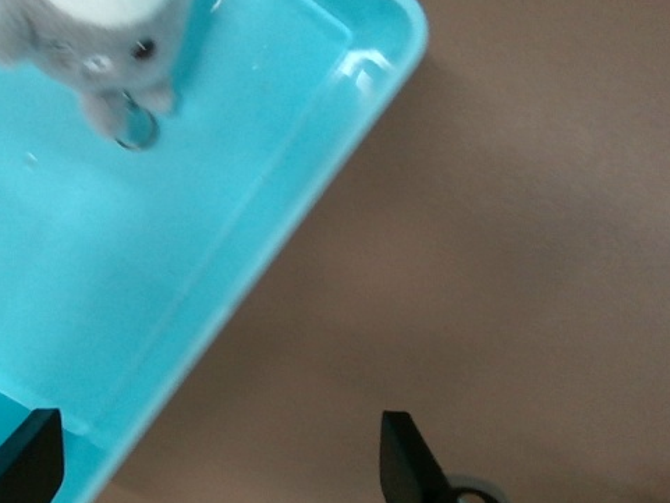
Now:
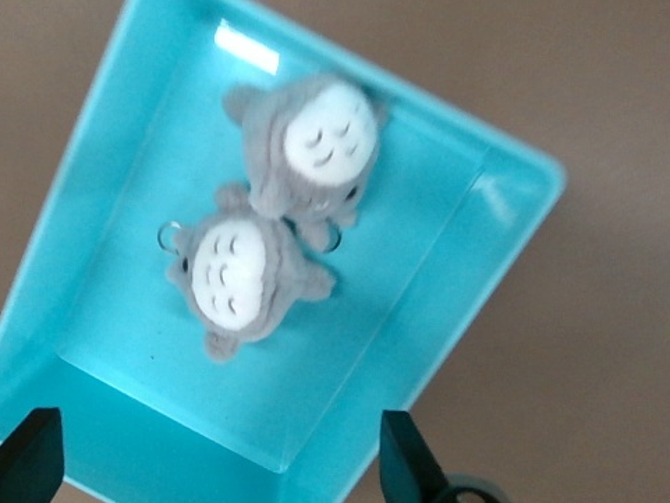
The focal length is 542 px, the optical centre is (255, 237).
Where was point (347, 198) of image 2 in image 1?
[139, 58]
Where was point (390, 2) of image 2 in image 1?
out of view
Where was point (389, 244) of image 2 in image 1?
[223, 145]
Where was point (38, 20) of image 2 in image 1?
out of view
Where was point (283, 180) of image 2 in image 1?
[18, 6]
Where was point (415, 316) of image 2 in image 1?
[237, 243]
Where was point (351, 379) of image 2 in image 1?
[168, 323]
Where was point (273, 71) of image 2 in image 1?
out of view
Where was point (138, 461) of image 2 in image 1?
out of view
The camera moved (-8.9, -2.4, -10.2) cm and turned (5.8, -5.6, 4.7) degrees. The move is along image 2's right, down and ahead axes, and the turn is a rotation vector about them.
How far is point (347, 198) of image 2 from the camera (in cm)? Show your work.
Match in image 1: (139, 58)
Lens distortion: small
With the camera's turn undone = (139, 58) rotated by (-5.8, 5.6, -4.7) degrees = (184, 127)
Parallax in x = 184 - 347 = -163 px
Pixels from centre = 184 - 255 = -71 px
Depth = (focal length * move right - pixels from centre * move ahead) / parallax = (542 * (-8.9) - (-71) * (-10.2)) / (-163) = (-4823.8 - 724.2) / (-163) = -5548 / (-163) = 34.0 cm
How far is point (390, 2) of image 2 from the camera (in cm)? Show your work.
Match in image 1: out of view, so can't triangulate
Depth by eye ≈ 34.7 cm
